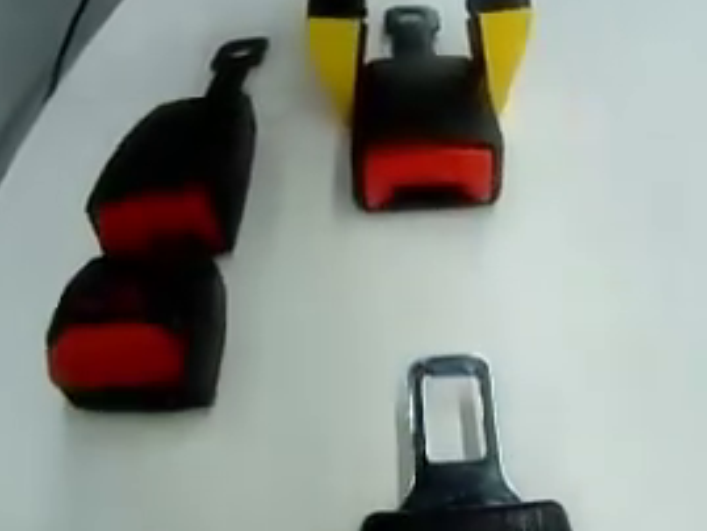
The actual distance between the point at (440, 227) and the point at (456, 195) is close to 1.3 centimetres.
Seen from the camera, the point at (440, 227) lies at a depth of 19.9 centimetres.
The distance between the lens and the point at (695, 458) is 13.3 centimetres.
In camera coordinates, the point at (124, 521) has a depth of 14.2 centimetres.
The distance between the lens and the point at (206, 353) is 15.4 centimetres.
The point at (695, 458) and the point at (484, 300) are 8.3 centimetres apart.
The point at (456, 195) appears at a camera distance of 19.5 centimetres.
